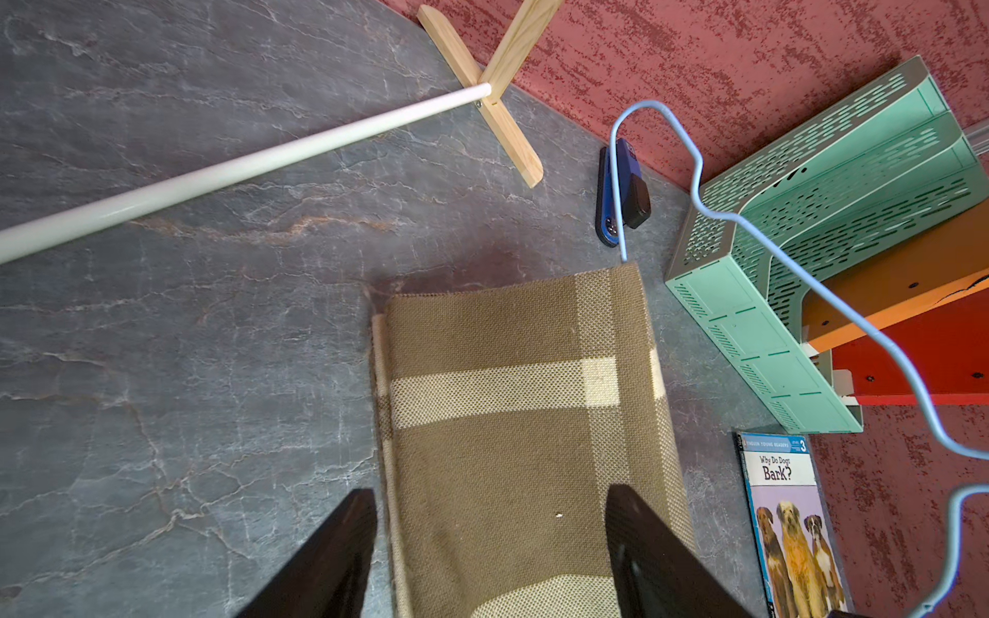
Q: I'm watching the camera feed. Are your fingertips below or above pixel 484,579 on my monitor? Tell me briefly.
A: In the picture, the fingertips are above pixel 484,579.
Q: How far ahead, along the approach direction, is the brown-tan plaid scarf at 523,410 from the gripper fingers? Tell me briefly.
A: Something like 9.9 cm.
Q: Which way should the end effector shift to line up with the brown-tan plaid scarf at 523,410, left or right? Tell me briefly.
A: Right, I think.
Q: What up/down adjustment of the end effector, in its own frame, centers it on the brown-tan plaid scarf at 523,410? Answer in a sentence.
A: Move the gripper 6.0 cm down.
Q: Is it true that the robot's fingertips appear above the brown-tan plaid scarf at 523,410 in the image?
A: No.
